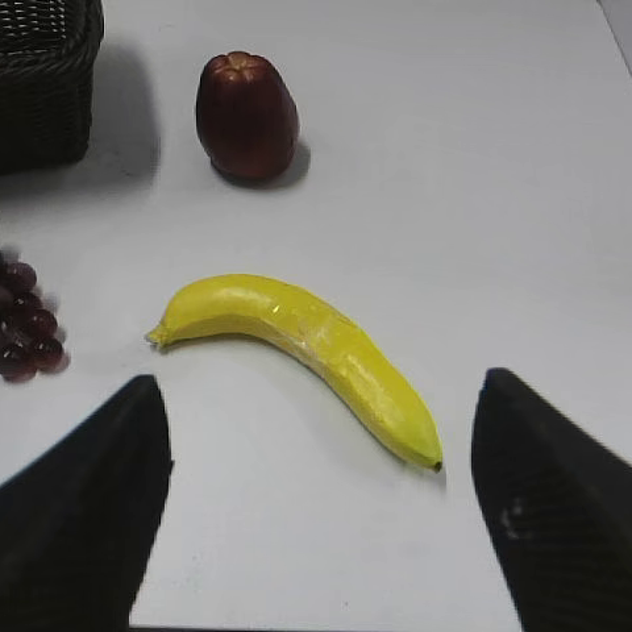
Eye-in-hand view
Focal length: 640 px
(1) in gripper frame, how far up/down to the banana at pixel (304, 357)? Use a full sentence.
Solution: The up/down offset of the banana at pixel (304, 357) from the tool axis, in the tool frame, is 0.093 meters down.
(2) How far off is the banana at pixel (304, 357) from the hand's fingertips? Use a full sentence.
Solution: From the fingertips, the distance to the banana at pixel (304, 357) comes to 0.208 meters.
